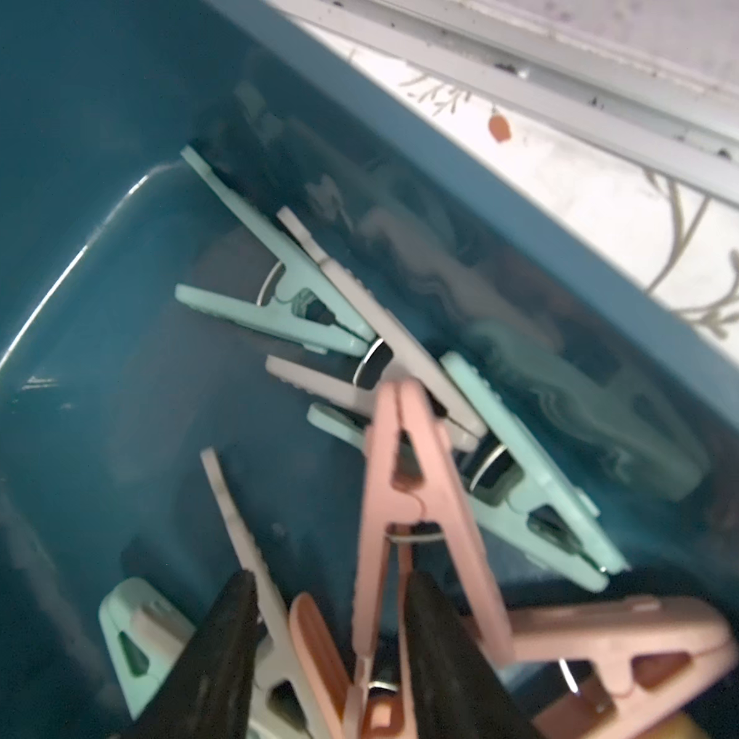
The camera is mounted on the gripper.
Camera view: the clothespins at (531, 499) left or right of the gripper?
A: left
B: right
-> B: right
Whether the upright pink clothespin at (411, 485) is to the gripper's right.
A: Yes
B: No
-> A: Yes
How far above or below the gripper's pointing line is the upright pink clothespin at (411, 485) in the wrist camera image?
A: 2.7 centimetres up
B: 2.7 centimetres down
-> A: 2.7 centimetres up
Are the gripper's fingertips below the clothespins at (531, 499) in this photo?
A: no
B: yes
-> B: yes
